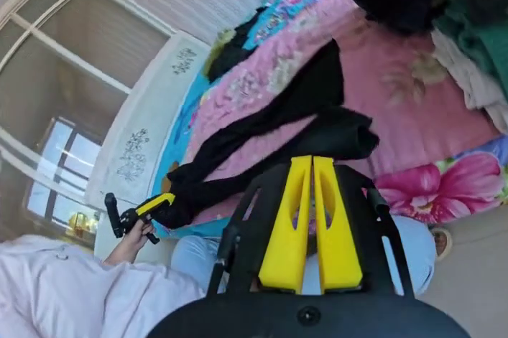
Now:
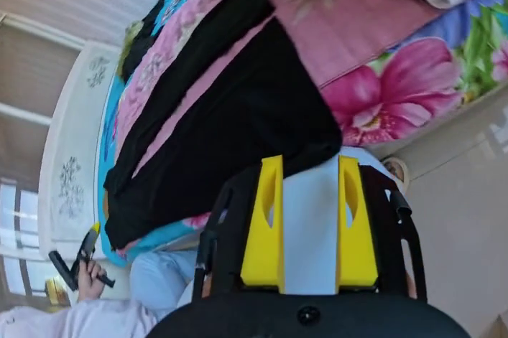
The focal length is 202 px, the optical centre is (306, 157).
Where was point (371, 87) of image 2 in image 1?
[433, 181]
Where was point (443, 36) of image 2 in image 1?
[498, 155]
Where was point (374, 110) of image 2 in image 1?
[430, 198]
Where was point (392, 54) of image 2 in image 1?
[456, 161]
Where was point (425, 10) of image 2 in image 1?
[491, 129]
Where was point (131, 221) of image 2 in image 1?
[191, 210]
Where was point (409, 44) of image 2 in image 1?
[470, 155]
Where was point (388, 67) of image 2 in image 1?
[450, 169]
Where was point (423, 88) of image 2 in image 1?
[471, 192]
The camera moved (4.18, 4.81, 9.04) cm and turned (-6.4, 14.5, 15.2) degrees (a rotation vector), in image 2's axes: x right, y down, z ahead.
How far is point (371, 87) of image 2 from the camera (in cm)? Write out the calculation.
In image 1: (433, 181)
Lens distortion: too large to triangulate
Depth by eye ≈ 23.4 cm
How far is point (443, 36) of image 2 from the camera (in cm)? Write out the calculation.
In image 1: (498, 155)
Lens distortion: too large to triangulate
Depth by eye ≈ 18.7 cm
